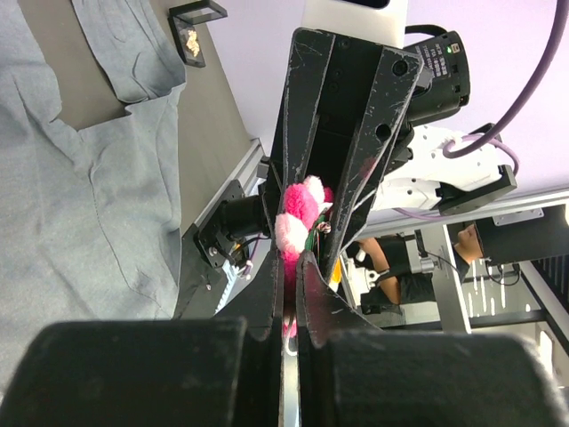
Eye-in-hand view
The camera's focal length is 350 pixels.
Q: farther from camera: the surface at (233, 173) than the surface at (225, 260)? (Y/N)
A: Y.
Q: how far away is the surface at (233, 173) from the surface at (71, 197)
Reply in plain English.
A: I'd say 37.3 cm.
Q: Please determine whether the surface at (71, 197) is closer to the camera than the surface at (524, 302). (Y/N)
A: Y.
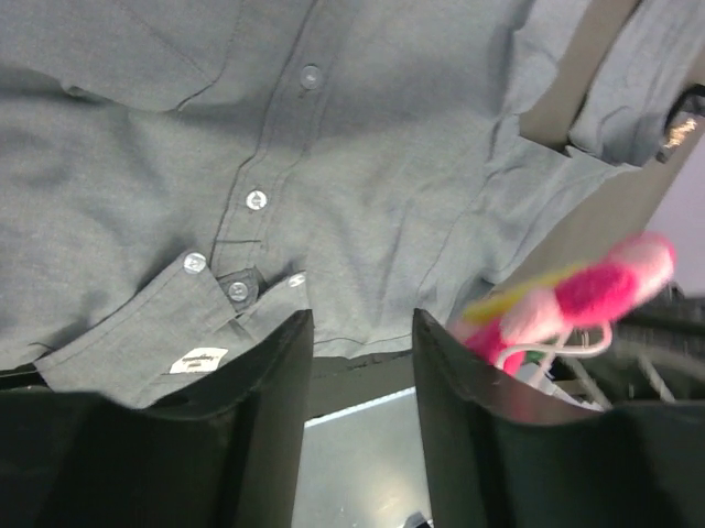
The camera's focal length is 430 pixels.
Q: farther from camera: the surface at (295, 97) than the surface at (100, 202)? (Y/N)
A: Y.
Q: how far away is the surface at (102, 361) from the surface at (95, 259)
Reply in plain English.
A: I'd say 6.1 cm.
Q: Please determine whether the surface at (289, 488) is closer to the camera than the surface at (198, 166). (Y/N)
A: Y.
